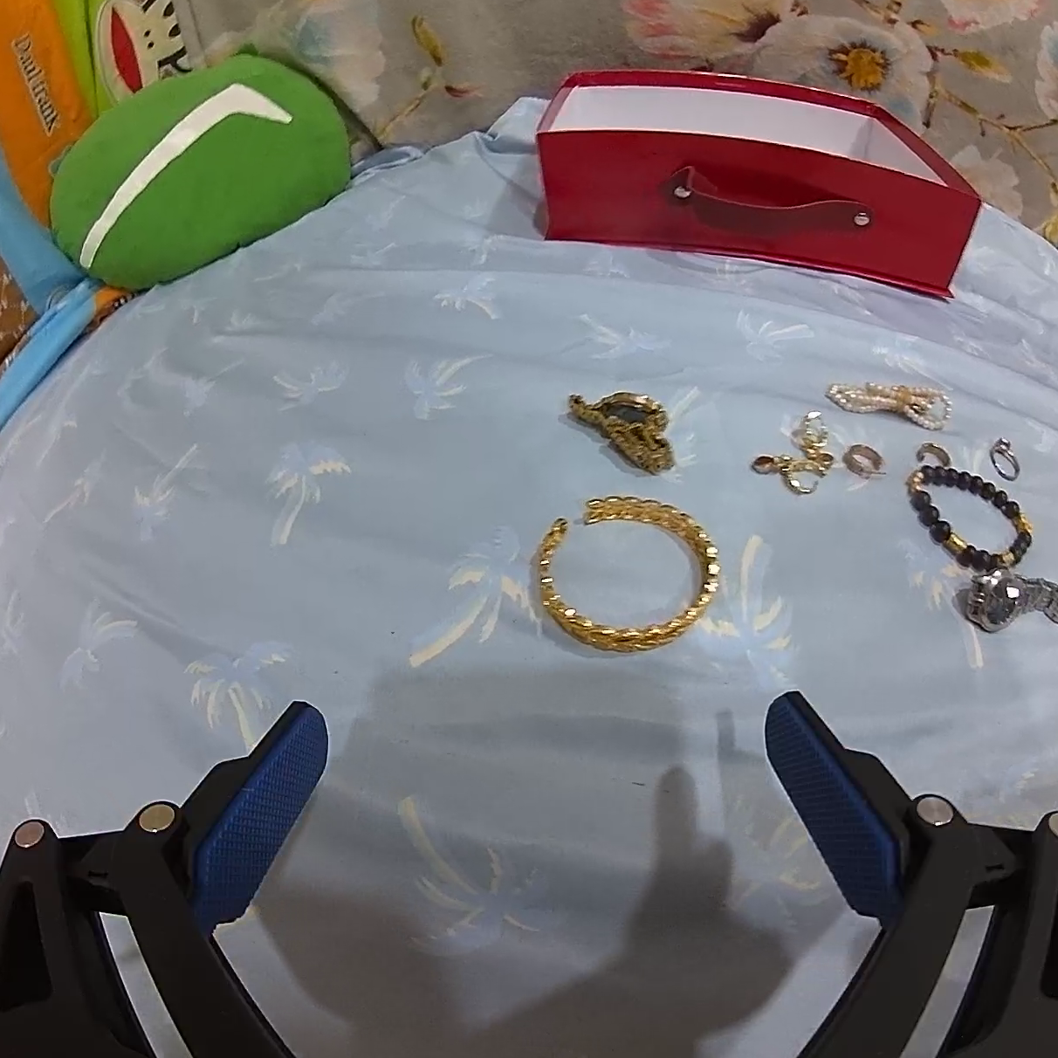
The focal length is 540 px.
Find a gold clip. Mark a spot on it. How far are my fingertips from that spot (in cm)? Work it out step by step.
Where the fingertips would meet: at (540, 682), depth ≈ 13.1 cm
Gold clip: at (626, 431), depth ≈ 20.5 cm
Forward = object depth - fingertip depth = 20.5 - 13.1 = 7.4 cm
Right of the fingertips ≈ 3.3 cm
Down from the fingertips ≈ -7.8 cm
Distance = √(forward² + right² + down²) = √(7.4² + 3.3² + (-7.8)²) = 11.2 cm
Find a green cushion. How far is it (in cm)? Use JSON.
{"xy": [192, 175], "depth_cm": 36.4}
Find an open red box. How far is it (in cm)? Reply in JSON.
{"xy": [751, 181], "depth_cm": 27.6}
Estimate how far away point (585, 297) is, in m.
0.290
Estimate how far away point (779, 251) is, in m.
0.319
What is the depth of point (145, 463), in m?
0.234
